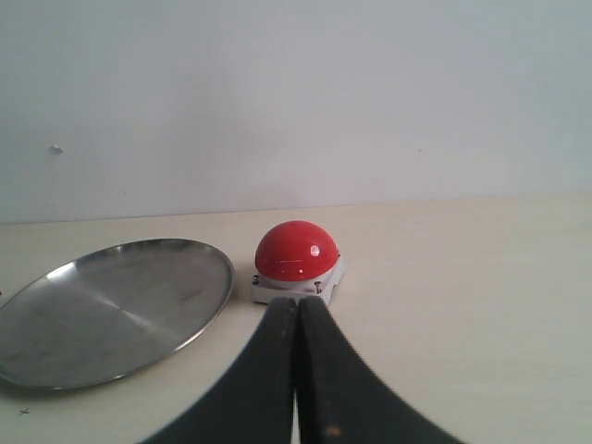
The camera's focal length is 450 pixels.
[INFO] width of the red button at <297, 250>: 8.7 cm
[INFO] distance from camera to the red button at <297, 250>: 46.5 cm
